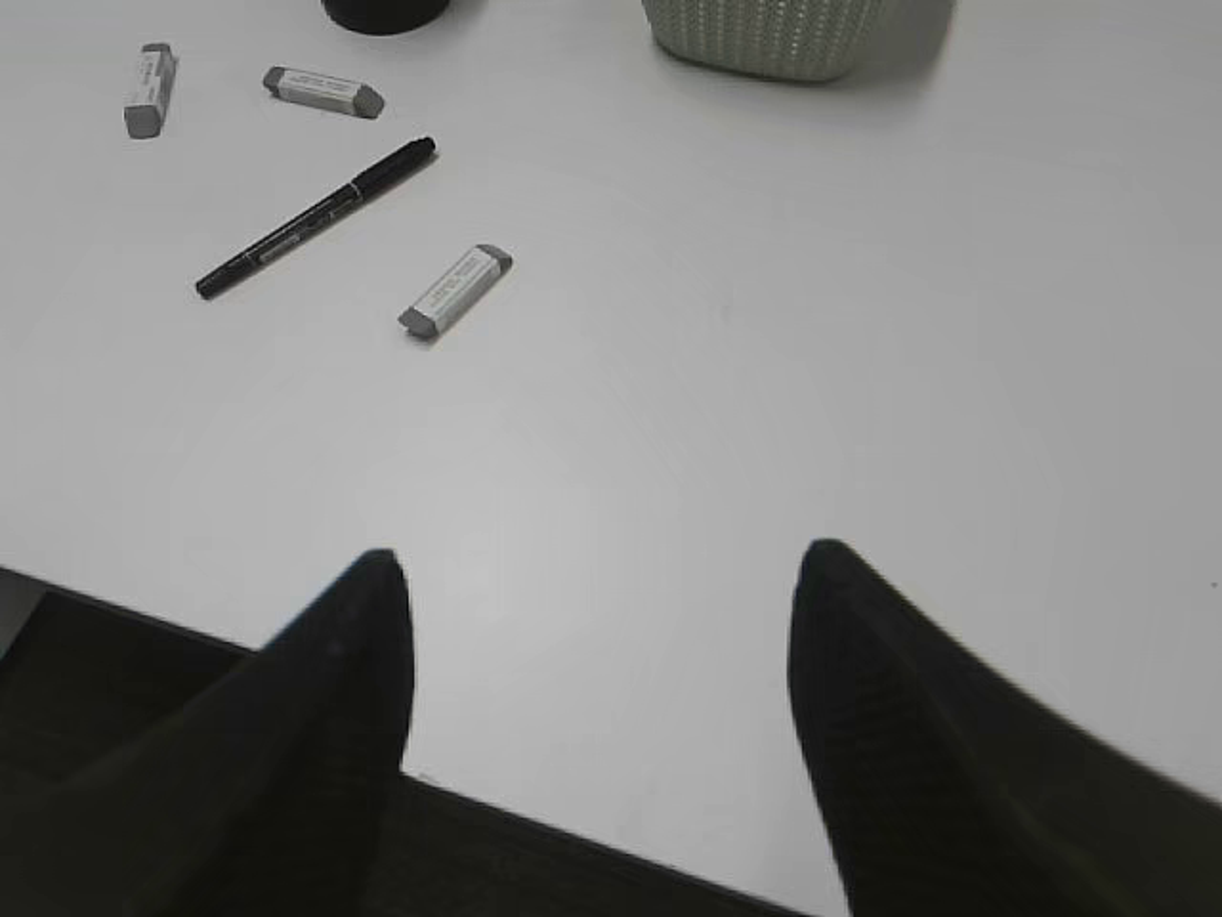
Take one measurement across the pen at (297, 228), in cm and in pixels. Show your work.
Real size ≈ 13.5 cm
Edge pixels: (200, 291), (431, 143)
Size in the image = √((431 - 200)² + (291 - 143)²) = 274 px
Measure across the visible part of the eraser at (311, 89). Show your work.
Real size ≈ 6.6 cm
Edge pixels: (263, 79), (383, 104)
Size in the image = √((383 - 263)² + (104 - 79)²) = 123 px
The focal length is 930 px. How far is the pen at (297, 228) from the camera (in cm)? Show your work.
Depth = focal length · real size / size in the image = 930 · 13.5 / 274 = 45.8 cm
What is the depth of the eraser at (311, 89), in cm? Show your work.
Depth = focal length · real size / size in the image = 930 · 6.6 / 123 = 49.9 cm
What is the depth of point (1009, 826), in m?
0.065
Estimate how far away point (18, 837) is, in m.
0.064
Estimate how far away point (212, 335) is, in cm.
42.8
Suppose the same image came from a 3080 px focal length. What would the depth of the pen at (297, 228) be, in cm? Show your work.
Depth = focal length · real size / size in the image = 3080 · 13.5 / 274 = 151.8 cm
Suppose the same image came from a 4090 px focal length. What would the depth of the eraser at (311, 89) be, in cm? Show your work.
Depth = focal length · real size / size in the image = 4090 · 6.6 / 123 = 219.5 cm
